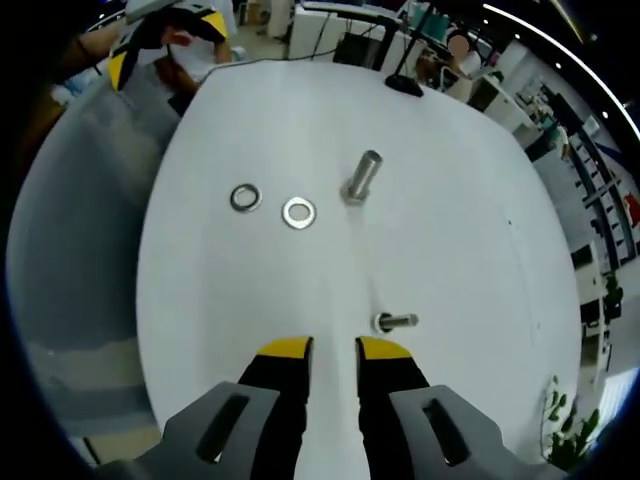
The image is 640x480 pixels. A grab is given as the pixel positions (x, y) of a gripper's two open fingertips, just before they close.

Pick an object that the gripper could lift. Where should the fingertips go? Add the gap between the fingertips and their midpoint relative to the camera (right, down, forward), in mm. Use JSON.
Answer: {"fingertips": [[342, 161], [385, 193]], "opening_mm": 56, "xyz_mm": [36, -69, 207]}

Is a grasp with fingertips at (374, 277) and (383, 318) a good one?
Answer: No

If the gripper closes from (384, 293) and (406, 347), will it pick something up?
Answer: Yes

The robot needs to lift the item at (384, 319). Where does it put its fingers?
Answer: [[375, 307], [410, 336]]

